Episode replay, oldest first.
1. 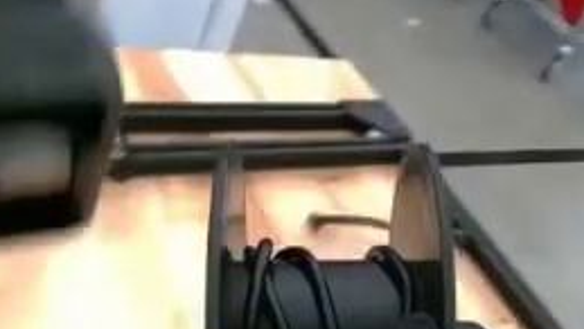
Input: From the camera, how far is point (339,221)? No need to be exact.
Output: That's 0.6 meters.
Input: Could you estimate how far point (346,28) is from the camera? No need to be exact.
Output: That's 2.8 meters.
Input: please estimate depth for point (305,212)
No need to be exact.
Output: Looks like 0.6 meters.
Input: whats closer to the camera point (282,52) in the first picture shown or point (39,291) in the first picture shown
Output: Pretty sure it's point (39,291) in the first picture shown.
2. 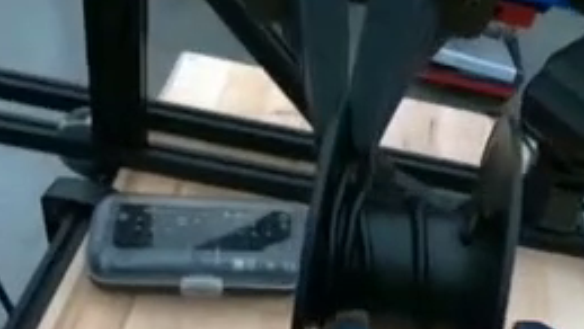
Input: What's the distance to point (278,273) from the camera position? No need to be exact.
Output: It's roughly 0.5 meters from the lens.
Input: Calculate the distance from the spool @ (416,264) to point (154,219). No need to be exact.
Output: Roughly 0.4 meters.
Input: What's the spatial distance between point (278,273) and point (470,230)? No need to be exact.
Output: Around 0.4 meters.
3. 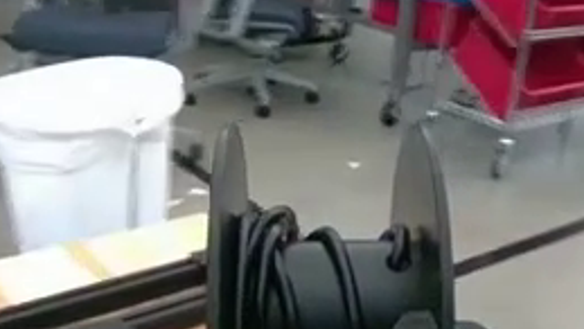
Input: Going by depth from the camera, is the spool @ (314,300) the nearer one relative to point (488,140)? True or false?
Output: True.
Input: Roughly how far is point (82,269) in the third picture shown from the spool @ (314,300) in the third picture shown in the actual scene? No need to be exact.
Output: Estimated: 0.6 meters.
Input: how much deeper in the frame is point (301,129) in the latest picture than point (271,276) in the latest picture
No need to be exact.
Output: Roughly 3.3 meters farther from the camera.
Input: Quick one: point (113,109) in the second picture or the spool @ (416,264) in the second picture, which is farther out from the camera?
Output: Point (113,109) in the second picture is the more distant one.
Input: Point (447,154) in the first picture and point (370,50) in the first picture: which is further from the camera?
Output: It would be point (370,50) in the first picture.
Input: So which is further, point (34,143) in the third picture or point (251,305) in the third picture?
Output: Point (34,143) in the third picture, by depth.
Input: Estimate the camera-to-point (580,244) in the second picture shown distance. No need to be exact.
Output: It's 0.6 meters away.
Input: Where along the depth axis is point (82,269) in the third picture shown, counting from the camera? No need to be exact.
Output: The camera is 0.7 meters from point (82,269) in the third picture shown.
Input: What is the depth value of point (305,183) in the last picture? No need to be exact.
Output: Around 2.9 meters.
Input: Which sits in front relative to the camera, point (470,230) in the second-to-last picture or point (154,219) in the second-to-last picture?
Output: I'd say point (470,230) in the second-to-last picture.
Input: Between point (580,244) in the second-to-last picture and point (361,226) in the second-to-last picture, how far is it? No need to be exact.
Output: Around 0.5 meters, point to point.
